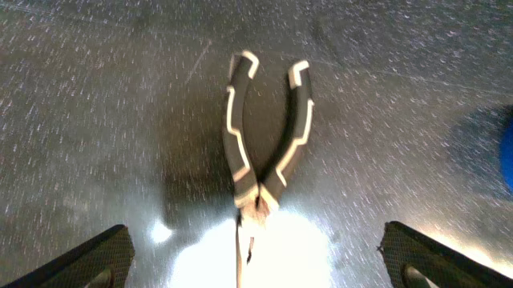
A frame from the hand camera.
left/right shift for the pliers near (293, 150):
right: 2.2 cm
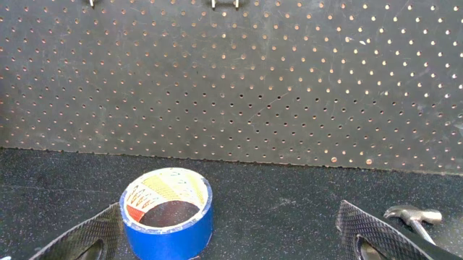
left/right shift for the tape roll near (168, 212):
left: 7.7 cm
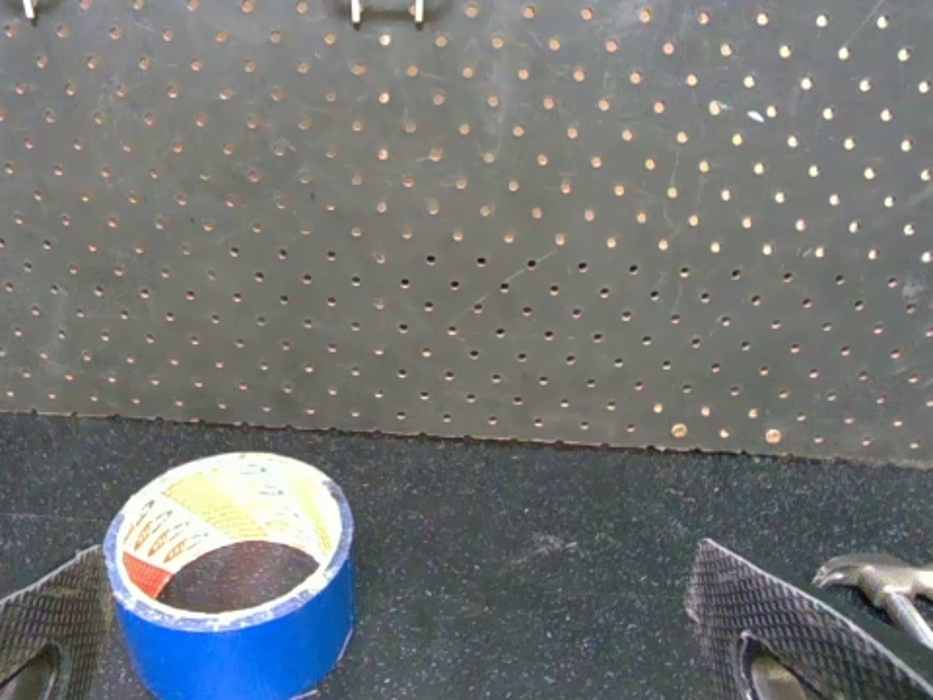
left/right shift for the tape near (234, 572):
left: 7.7 cm
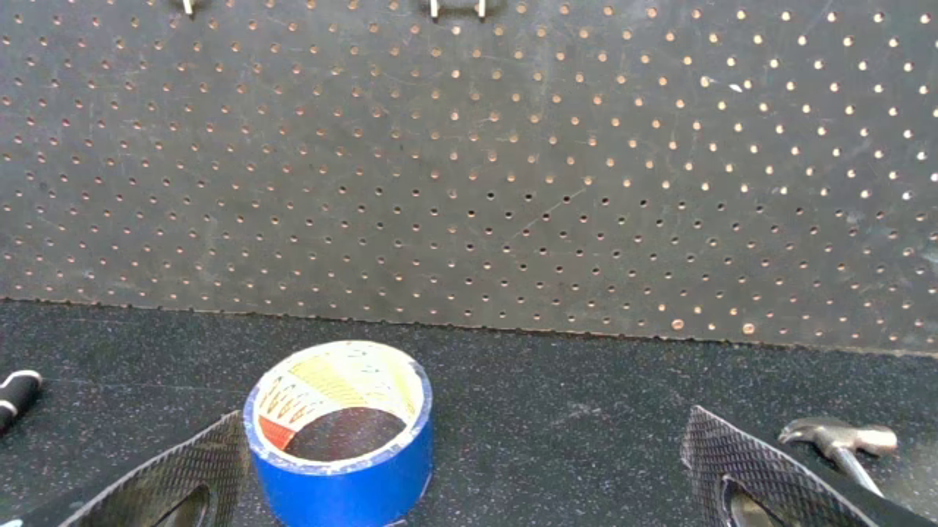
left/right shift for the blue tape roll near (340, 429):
left: 7.7 cm
